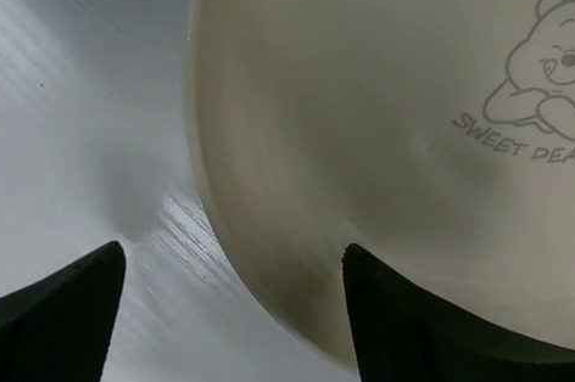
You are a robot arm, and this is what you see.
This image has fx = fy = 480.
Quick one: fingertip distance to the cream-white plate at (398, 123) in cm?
6.4 centimeters
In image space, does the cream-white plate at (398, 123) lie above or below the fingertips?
above
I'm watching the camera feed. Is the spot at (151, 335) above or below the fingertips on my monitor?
below
